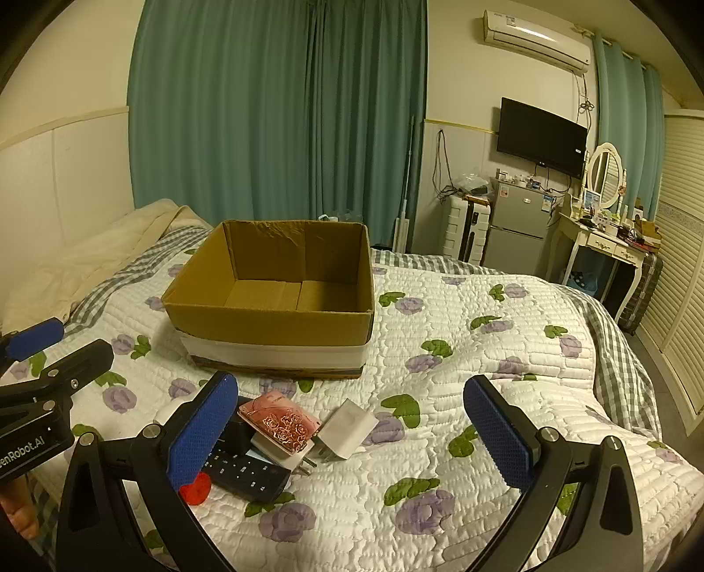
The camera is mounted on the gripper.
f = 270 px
Give me the difference in range between the spot at pixel column 479, row 240 and the spot at pixel column 260, row 459, the first being farther. I need it in cm. No need to be exact. Spell it out.
Answer:
One hundred thirty-five centimetres.
Is the spot at pixel column 318, row 384 set back farther from the camera than the spot at pixel column 243, row 210?
Answer:
No.
Tell me how far into the scene the spot at pixel column 131, row 192 sits, measured from the camera. I need it in cm. No need to be exact. Spell it out.
Answer:
Seventy-three centimetres.
